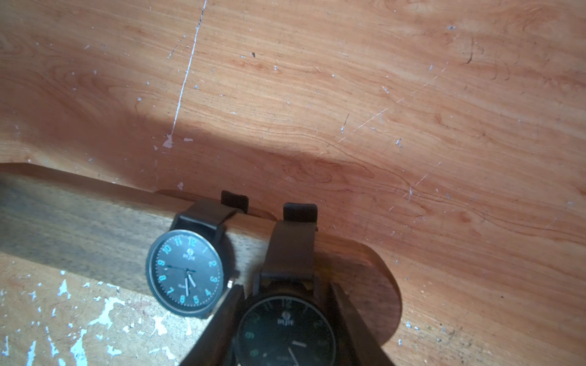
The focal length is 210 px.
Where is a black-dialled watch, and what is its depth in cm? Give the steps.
Pixel: (190, 258)
Opposite edges: (154, 242), (233, 259)
Span in pixels = sqrt((233 - 154)^2 + (259 - 242)^2) = 81 px
Physical span: about 3.9 cm
Depth = focal length * physical span / span in pixels = 210 * 3.9 / 81 = 10.1 cm
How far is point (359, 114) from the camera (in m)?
0.226
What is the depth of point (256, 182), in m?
0.227
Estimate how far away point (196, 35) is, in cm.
24.1
